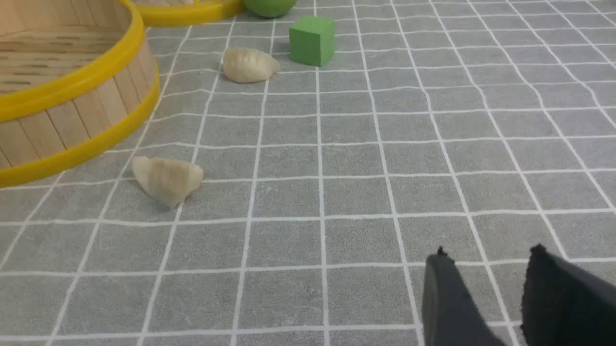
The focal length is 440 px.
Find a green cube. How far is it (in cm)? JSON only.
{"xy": [311, 31], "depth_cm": 41.9}
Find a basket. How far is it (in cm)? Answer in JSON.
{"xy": [80, 87], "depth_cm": 30.8}
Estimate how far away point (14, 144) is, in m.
0.300
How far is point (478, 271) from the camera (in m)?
0.254
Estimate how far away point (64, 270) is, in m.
0.259
